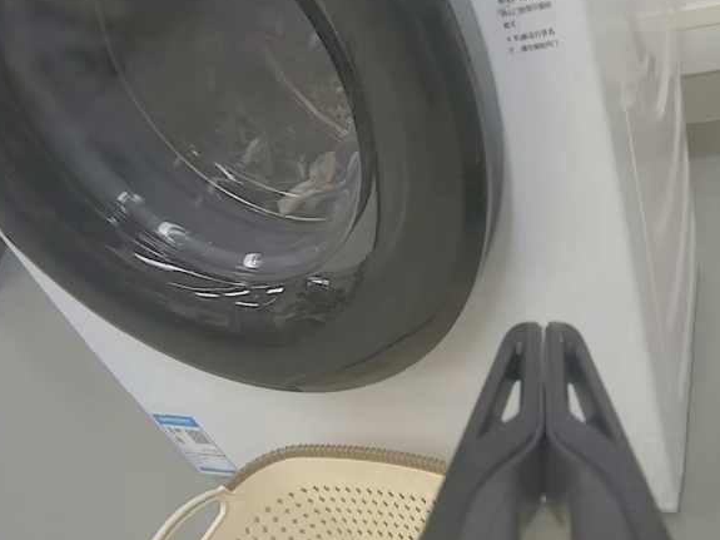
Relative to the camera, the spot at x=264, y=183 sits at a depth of 54 centimeters.
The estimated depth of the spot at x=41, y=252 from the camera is 57 centimeters.
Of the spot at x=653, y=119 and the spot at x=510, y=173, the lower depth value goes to the spot at x=510, y=173.
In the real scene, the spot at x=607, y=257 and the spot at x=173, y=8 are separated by 33 centimeters, point to point.
